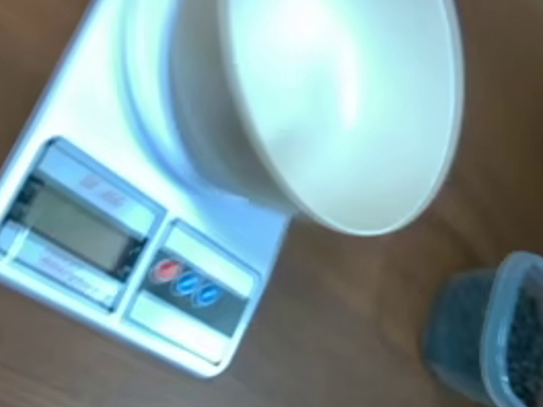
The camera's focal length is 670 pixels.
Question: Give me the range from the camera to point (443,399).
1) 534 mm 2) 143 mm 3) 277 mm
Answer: 1

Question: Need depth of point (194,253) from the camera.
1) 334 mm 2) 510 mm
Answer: 1

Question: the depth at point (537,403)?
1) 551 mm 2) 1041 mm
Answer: 1

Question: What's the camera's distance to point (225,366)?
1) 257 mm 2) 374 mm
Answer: 2

